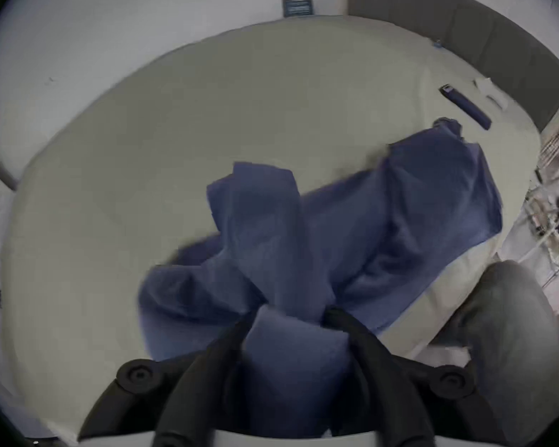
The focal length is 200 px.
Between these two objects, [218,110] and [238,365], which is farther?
[218,110]

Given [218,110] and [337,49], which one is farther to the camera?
[337,49]

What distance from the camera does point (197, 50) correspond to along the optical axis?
45.4 cm

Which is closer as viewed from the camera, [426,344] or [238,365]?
[238,365]

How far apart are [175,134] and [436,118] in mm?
435

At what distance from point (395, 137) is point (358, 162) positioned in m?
0.085

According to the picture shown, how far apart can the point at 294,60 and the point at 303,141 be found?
263 millimetres

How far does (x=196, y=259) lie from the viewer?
0.582ft

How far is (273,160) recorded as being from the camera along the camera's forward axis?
0.221 metres

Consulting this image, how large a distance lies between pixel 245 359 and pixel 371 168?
0.730ft

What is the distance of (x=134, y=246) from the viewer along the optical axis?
0.618 ft

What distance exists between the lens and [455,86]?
0.298m

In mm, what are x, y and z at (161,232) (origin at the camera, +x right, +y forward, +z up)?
(-126, 194, -11)

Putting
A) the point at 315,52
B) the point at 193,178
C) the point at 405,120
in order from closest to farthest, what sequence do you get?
the point at 193,178
the point at 405,120
the point at 315,52

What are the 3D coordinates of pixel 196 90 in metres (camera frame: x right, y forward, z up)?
(-0.164, 0.309, 0.249)

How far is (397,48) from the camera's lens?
0.373m

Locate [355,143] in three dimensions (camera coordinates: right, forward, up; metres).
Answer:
(0.094, 0.228, 0.101)

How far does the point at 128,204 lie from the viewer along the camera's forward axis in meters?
0.212

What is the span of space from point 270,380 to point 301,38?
69.0 cm

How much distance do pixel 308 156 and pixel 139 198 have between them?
0.213 m

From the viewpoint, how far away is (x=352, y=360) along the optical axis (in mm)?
63

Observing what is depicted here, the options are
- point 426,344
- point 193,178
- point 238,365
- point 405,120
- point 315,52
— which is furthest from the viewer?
point 315,52

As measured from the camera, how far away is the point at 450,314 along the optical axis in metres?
0.151
